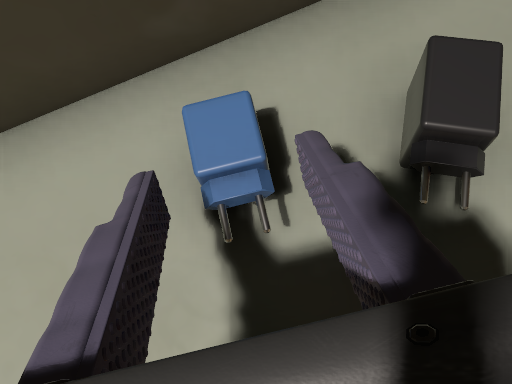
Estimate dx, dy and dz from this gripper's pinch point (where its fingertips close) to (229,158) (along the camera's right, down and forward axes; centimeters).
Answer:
(-0.2, -0.9, 1.9)

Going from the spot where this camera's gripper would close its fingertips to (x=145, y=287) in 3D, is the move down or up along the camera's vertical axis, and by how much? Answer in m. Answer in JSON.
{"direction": "down", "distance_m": 0.036}

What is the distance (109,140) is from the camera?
0.300 metres

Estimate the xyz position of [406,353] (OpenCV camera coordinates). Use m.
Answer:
(0.021, 0.023, 0.068)

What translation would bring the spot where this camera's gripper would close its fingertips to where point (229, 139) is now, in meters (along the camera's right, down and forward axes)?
(-0.002, -0.019, 0.023)

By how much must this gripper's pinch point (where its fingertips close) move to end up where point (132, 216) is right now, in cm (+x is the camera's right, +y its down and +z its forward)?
(-3.1, 1.5, -4.5)

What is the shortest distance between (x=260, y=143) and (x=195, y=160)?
3.2cm

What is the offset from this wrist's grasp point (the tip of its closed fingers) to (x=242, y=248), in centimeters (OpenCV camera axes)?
(0.3, 3.8, 6.3)

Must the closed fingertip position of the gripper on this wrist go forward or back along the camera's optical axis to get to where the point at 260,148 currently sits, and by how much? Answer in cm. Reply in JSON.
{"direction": "forward", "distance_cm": 2.0}

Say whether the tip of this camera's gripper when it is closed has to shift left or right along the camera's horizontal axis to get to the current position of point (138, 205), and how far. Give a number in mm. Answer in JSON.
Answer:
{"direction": "left", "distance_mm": 31}

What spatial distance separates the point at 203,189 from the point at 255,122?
0.042 meters

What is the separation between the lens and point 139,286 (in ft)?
0.467

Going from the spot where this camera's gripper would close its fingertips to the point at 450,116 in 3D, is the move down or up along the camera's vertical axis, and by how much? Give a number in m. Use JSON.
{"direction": "up", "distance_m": 0.029}

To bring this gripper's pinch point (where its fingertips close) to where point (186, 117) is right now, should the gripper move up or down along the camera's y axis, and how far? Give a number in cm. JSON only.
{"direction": "up", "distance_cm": 3.0}

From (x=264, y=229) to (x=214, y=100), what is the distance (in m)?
0.069

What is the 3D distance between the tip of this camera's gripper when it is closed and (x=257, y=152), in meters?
0.025

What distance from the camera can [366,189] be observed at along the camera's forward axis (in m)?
0.140

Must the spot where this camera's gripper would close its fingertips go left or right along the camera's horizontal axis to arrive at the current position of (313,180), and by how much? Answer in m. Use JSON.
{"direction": "right", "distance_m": 0.031}

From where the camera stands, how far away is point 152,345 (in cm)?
25.8

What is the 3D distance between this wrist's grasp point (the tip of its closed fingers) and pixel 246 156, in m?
0.023
